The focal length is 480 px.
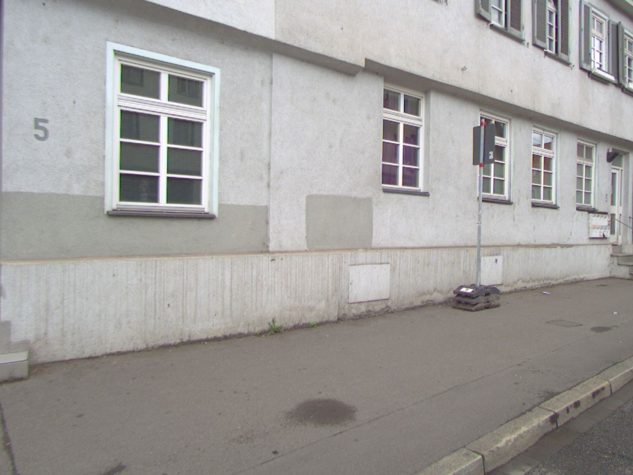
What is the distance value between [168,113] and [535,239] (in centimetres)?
791

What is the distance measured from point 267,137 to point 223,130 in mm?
605

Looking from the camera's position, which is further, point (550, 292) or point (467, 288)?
point (550, 292)

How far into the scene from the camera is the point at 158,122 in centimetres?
534

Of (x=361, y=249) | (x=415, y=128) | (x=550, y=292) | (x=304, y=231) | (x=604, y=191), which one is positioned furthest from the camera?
(x=604, y=191)

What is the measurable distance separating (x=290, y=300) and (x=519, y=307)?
3.99 meters

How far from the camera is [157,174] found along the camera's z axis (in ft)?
17.7

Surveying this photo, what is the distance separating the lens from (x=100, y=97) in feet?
16.3

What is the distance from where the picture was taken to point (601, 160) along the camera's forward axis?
466 inches

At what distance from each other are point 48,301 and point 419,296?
5.14m

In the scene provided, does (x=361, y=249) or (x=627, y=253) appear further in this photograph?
(x=627, y=253)

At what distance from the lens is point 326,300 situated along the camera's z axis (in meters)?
6.43

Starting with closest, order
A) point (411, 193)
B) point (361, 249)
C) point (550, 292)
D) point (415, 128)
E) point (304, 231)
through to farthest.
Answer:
point (304, 231) < point (361, 249) < point (411, 193) < point (415, 128) < point (550, 292)

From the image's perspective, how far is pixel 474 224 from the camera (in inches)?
340

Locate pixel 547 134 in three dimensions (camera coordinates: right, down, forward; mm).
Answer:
(5315, -2291, 10649)

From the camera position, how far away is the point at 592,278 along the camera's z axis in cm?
1137

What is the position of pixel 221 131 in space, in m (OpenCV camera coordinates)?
(-1.12, -1.21, 5.70)

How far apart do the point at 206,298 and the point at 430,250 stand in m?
3.90

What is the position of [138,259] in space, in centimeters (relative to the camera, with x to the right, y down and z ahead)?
(-182, 21, 502)

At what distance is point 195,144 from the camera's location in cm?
565

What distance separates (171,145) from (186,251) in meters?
1.15

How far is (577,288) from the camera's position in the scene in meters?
9.84

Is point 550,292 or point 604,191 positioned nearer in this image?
point 550,292
